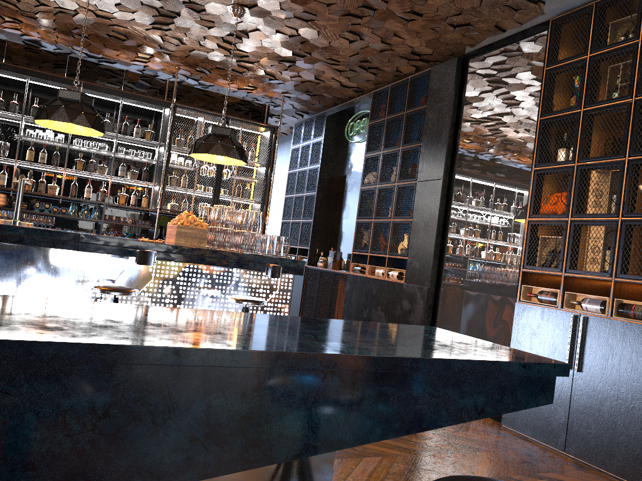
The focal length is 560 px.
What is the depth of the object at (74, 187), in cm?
738.2
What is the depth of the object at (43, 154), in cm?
726.1
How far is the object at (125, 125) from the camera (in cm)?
766.7
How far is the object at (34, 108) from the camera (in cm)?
717.7
